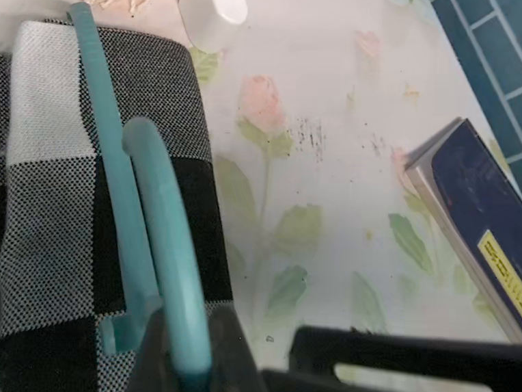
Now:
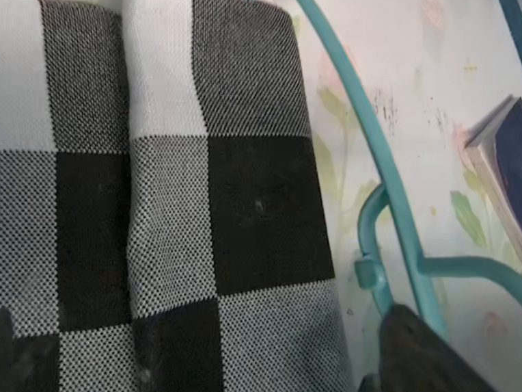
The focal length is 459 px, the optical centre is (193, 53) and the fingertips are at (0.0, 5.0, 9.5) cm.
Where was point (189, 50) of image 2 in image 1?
[76, 82]
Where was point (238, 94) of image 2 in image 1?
[127, 120]
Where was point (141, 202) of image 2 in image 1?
[12, 225]
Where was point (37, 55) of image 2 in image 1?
out of view
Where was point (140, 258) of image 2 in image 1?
[7, 280]
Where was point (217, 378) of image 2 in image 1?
out of view
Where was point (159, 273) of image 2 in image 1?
[28, 292]
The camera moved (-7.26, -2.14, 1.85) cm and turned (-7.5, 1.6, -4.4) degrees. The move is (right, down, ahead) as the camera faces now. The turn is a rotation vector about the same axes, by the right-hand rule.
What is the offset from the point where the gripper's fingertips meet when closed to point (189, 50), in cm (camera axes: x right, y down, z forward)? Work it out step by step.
Match in image 1: (76, 82)
Lens distortion: small
Corrected for the turn = (76, 82) rotated by (7.5, -1.6, 4.4) degrees = (62, 12)
Parallax in x = 62 - 189 = -127 px
Pixels from centre = 62 - 193 = -131 px
Depth = (focal length * move right - pixels from centre * move ahead) / parallax = (459 * (-7.26) - (-131) * 1.85) / (-127) = (-3332.34 - (-242.35)) / (-127) = -3089.99 / (-127) = 24.3 cm
Right of the camera = (x - centre x) * depth / focal length = (189 - 193) * 24.3 / 459 = -0.2 cm
Down from the camera = (y - centre y) * depth / focal length = (50 - 53) * 24.3 / 459 = -0.2 cm
From the fingertips = (right, down, depth) - fingertips = (-0.2, -0.2, 24.3) - (0.0, 5.0, 9.5) = (-0.2, -5.2, 14.8) cm
Between the fingers? no
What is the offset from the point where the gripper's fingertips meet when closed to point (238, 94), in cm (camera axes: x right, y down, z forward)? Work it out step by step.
Match in image 1: (127, 120)
Lens distortion: small
Corrected for the turn = (127, 120) rotated by (7.5, -1.6, 4.4) degrees = (112, 54)
Parallax in x = 112 - 238 = -126 px
Pixels from centre = 112 - 193 = -81 px
Depth = (focal length * move right - pixels from centre * move ahead) / parallax = (459 * (-7.26) - (-81) * 1.85) / (-126) = (-3332.34 - (-149.85)) / (-126) = -3182.49 / (-126) = 25.3 cm
Right of the camera ~ 2.4 cm
Down from the camera ~ 2.1 cm
From the fingertips = (right, down, depth) - fingertips = (2.4, 2.1, 25.3) - (0.0, 5.0, 9.5) = (2.4, -2.9, 15.8) cm
Between the fingers? no
